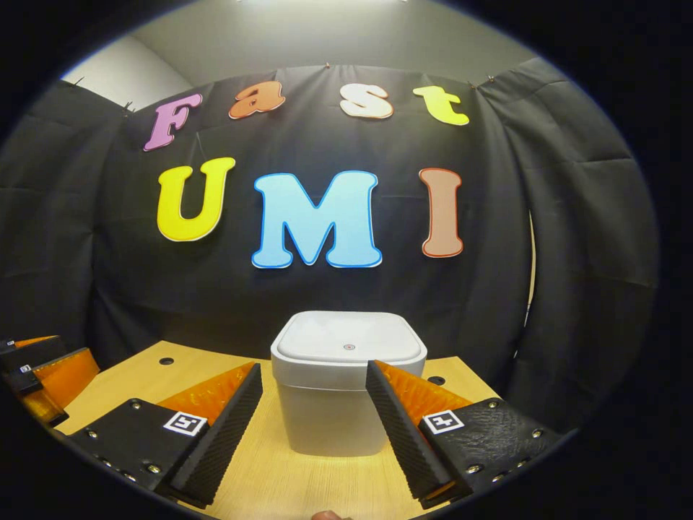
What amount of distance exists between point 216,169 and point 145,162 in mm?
362

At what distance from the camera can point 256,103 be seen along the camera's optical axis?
61.4 cm

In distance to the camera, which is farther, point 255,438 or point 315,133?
point 315,133

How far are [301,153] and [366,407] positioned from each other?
695mm

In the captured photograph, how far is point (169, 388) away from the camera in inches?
14.42

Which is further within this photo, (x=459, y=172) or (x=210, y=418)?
(x=459, y=172)

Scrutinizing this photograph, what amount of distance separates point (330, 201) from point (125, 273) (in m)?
0.79

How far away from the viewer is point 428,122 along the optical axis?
634 millimetres

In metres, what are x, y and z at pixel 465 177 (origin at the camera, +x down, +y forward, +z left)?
(-0.302, 0.636, -0.395)

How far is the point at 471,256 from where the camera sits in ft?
2.19

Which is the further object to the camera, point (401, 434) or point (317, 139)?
point (317, 139)

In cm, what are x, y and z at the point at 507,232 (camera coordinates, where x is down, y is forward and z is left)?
(-10.5, 63.0, -54.6)

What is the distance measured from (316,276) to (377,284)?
0.560 ft

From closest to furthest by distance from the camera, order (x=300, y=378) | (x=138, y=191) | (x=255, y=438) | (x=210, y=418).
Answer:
(x=210, y=418)
(x=300, y=378)
(x=255, y=438)
(x=138, y=191)

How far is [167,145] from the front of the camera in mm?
568

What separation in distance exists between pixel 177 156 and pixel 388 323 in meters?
0.88

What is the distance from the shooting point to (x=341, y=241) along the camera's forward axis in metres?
0.59

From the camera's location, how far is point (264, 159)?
1.965 feet

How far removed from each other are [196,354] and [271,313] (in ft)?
1.09

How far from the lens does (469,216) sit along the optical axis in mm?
650

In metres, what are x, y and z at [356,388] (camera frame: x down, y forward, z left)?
(0.161, 0.219, -0.016)

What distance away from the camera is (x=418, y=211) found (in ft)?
2.04

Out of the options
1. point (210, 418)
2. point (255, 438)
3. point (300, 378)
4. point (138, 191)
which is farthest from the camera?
point (138, 191)
